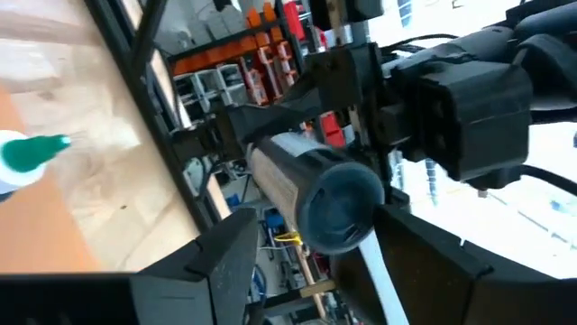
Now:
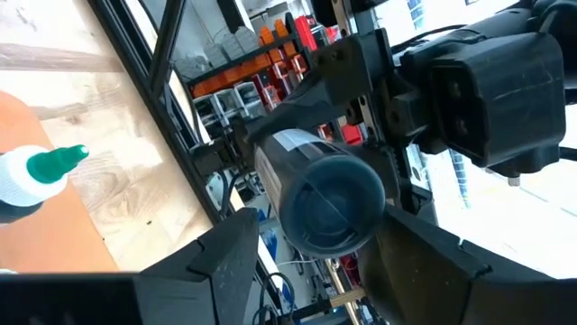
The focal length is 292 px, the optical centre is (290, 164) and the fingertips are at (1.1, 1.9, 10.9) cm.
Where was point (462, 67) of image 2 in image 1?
[445, 91]
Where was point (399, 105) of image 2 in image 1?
[386, 116]
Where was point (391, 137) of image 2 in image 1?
[377, 144]
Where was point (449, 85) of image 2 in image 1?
[433, 103]
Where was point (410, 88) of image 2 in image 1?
[397, 101]
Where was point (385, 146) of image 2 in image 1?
[370, 151]
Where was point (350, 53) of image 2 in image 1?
[343, 64]
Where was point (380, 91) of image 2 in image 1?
[369, 101]
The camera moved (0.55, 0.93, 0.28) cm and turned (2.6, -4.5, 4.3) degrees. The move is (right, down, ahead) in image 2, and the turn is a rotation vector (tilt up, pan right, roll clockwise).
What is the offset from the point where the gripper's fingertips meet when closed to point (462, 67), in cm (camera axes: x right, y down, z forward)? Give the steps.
Match in image 1: (445, 91)
Lens distortion: small
With the camera's turn undone = (445, 91) rotated by (-2.6, 4.5, -4.3) degrees = (468, 89)
Disparity in y = 89 - 67 = 22 px
Pixels from centre = 89 - 164 = -75 px
Depth = (focal length × move down - pixels from centre × move ahead) / disparity = (292 × 0.93 - (-75) × 0.28) / 22 = (271.56 - (-21)) / 22 = 292.56 / 22 = 13.3 cm
Right of the camera ≈ 8.0 cm
Down from the camera ≈ -4.5 cm
Offset = (right, down, depth) - fingertips = (8.0, -4.5, 13.3) - (1.1, 1.9, 10.9) = (6.9, -6.4, 2.4) cm
Between the fingers? no
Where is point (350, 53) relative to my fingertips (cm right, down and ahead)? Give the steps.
Match in image 1: (343, 64)
Lens distortion: small
With the camera's turn undone = (343, 64) rotated by (-2.6, 4.5, -4.3) degrees = (359, 73)
Disparity in y = 73 - 53 = 20 px
Pixels from centre = 73 - 164 = -91 px
Depth = (focal length × move down - pixels from centre × move ahead) / disparity = (292 × 0.93 - (-91) × 0.28) / 20 = (271.56 - (-25.48)) / 20 = 297.04 / 20 = 14.9 cm
Right of the camera = (x - centre x) × depth / focal length = (350 - 290) × 14.9 / 292 = 3.1 cm
Down from the camera = (y - centre y) × depth / focal length = (53 - 164) × 14.9 / 292 = -5.7 cm
Offset = (right, down, depth) - fingertips = (3.1, -5.7, 14.9) - (1.1, 1.9, 10.9) = (2.0, -7.6, 4.0) cm
Between the fingers? no
